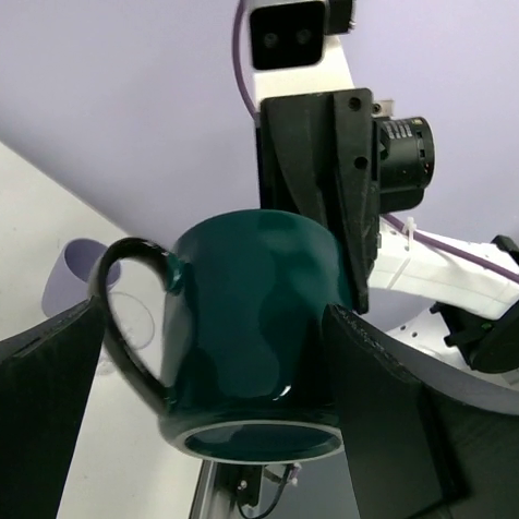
Q: Am I, at my fingertips, closer than 2 in to the mug at x=241, y=396?
A: yep
